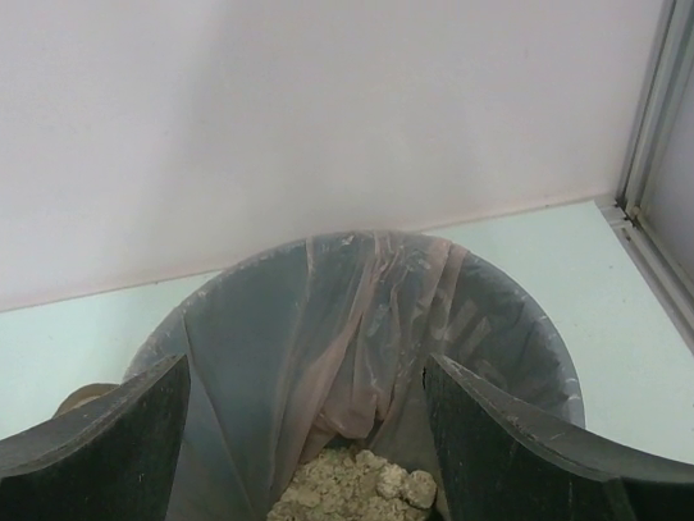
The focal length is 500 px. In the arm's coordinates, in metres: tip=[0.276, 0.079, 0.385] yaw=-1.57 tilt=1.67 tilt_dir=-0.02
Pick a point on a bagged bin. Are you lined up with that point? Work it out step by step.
Bagged bin: at (307, 342)
Where the gripper would land if lowered straight down: below the picture
Error right in the picture ≈ -0.041 m
Error up in the picture ≈ 0.138 m
Picture right, in the arm's axes = (cos(yaw), sin(yaw)) = (cos(-1.57), sin(-1.57)) = (0.001, -1.000)
Picture up, in the arm's axes = (-sin(yaw), cos(yaw)) = (1.000, 0.001)
Move = error right × picture right + error up × picture up = -0.041 × (0.001, -1.000) + 0.138 × (1.000, 0.001) = (0.138, 0.041) m
Target = tip + move = (0.276, 0.079) + (0.138, 0.041) = (0.414, 0.120) m
Length of the move = √(0.138² + 0.041²) = 0.144 m
Lined up (within 0.02 m)? 0.144 ≥ 0.02, so no
